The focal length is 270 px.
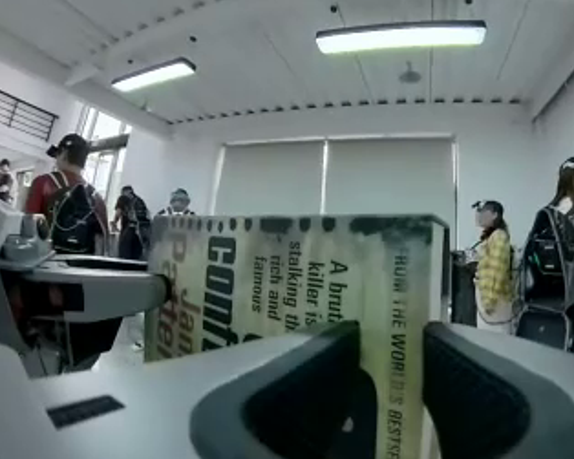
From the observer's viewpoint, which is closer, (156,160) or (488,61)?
(488,61)

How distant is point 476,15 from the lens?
1.339m

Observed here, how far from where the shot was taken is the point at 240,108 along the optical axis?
3860mm

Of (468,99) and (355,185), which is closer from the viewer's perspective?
(468,99)

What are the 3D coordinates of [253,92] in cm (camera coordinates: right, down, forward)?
(-49.8, -166.2, 330.3)

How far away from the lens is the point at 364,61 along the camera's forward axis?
2313 millimetres

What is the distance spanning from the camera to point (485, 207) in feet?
5.963

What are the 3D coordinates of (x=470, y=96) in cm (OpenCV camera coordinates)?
(205.1, -157.1, 246.1)

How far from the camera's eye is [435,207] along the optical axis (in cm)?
300.5

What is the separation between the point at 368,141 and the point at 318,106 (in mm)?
827

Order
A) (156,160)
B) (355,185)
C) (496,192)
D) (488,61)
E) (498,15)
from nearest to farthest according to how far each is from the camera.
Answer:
(498,15)
(488,61)
(496,192)
(355,185)
(156,160)

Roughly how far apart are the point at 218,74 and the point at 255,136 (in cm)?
119.9

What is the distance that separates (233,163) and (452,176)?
127.40 inches

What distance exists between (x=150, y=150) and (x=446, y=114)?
15.988ft

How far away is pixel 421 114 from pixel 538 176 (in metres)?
1.695

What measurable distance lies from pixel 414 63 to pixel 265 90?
1.818 metres

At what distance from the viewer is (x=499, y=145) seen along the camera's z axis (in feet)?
8.246

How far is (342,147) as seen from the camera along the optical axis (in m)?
3.607

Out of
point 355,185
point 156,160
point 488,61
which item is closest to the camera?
point 488,61

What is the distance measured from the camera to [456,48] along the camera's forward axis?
1771 millimetres

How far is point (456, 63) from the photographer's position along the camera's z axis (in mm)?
1965

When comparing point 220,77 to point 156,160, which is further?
point 156,160

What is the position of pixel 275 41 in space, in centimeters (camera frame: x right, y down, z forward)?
(-21.4, -166.6, 223.6)
